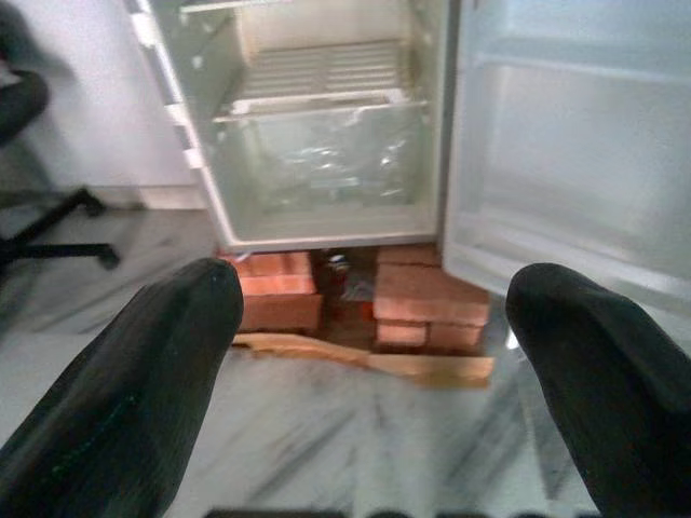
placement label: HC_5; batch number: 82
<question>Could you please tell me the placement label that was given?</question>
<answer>HC_5</answer>
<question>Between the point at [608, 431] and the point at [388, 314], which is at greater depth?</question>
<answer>point at [388, 314]</answer>
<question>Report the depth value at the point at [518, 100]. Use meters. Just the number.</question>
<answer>0.546</answer>
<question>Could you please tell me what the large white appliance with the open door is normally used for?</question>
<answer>Keeping food and drinks cold</answer>
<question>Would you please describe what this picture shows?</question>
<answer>An open, mostly empty white refrigerator stands raised on reddish bricks over a pale marbled floor, with two dark gripper fingers in the foreground and part of a black wheeled base at the left.</answer>
